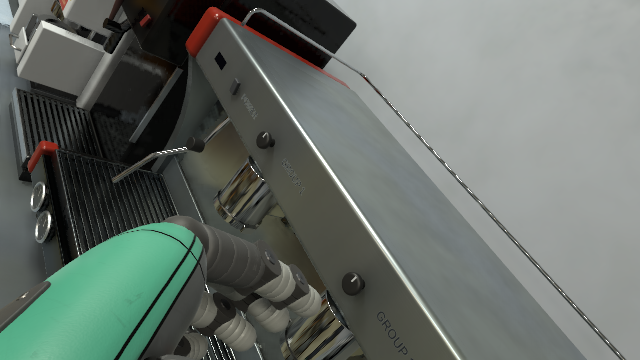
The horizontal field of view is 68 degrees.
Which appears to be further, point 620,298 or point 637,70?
point 637,70

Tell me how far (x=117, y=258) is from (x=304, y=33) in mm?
1096

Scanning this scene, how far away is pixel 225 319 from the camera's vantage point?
205mm

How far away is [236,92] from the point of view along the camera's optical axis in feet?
2.685

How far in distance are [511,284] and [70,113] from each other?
113.1cm

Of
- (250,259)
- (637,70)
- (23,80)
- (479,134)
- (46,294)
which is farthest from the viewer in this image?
(23,80)

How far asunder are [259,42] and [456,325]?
0.642 m

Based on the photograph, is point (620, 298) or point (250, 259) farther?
point (620, 298)

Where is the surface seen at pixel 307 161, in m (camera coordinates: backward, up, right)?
(-0.680, 0.026, -0.018)

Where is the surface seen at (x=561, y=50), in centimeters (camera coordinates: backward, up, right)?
(-105.6, 28.6, 53.3)

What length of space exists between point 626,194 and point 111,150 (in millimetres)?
1148

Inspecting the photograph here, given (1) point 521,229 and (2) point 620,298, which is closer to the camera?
(2) point 620,298

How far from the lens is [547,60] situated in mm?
1072

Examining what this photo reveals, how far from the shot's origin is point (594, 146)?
0.975m

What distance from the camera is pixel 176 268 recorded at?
115 mm

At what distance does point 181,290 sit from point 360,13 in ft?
4.817

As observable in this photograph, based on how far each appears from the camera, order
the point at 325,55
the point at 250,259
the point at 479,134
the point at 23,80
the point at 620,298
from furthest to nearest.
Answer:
1. the point at 23,80
2. the point at 325,55
3. the point at 479,134
4. the point at 620,298
5. the point at 250,259

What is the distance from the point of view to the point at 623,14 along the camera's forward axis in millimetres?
990

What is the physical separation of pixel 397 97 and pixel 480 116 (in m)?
0.252

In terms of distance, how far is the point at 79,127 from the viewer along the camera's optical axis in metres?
1.234

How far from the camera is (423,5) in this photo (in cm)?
132.2

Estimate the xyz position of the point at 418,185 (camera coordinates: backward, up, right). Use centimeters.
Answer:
(-90.6, -1.0, 18.7)

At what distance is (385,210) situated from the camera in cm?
66.9
